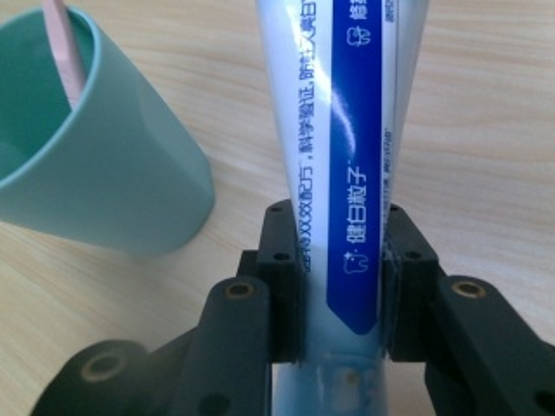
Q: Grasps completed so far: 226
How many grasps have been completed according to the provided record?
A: 226 grasps
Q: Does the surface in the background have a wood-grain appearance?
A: Yes, it does.
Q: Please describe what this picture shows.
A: A black two-jawed gripper holds a white and blue tube with Chinese text above a light wood-grain surface, beside a teal cup containing a pink item.
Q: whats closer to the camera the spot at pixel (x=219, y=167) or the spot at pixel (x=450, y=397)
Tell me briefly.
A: The spot at pixel (x=450, y=397) is closer to the camera.
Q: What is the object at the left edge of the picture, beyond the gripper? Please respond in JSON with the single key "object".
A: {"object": "cup"}
